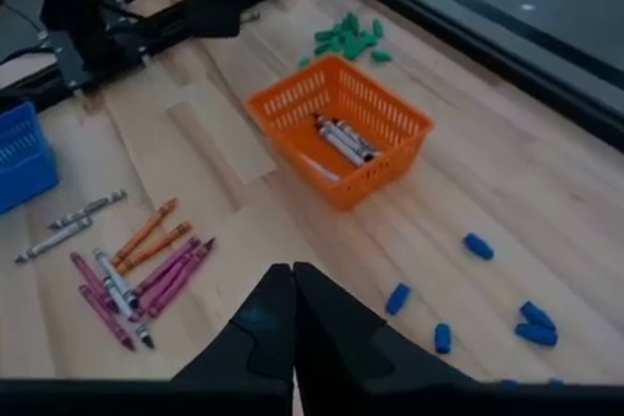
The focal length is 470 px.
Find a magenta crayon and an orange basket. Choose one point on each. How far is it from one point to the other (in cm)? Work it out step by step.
Magenta crayon: pixel (161, 301), depth ≈ 42.1 cm
Orange basket: pixel (328, 90), depth ≈ 51.6 cm
Difference in the image plane ≈ 26.9 cm
Depth difference = 51.6 − 42.1 = 9.5 cm
Straight-line distance = √(difference in the image plane² + depth difference²) = √(26.9² + 9.5²) = 28.5 cm
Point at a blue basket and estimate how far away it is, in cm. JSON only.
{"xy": [3, 182], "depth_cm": 52.1}
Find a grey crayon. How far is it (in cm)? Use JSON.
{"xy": [84, 224], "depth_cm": 50.5}
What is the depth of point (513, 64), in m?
0.481
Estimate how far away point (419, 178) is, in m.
0.442
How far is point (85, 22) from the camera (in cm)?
61.7
